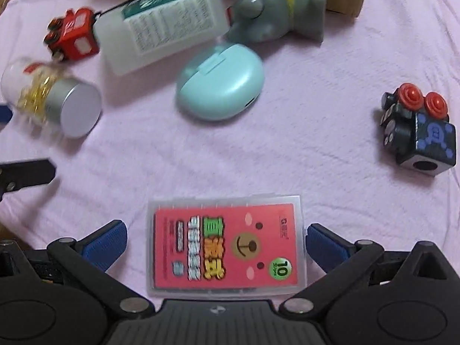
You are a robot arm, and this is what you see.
Prompt: Suppose the black train is moved to where the grey toy now sits. Which way does it go in the image, left or right?
Response: left

Prompt: A tight bounding box around the grey toy must grow to also include the black train. Which side edge has to be pushed outward, the right or left one?
Response: right

Prompt: Were the photo printed and hung upside down on a wall, which of the grey toy or the black train would be seen nearer the floor?
Response: the grey toy

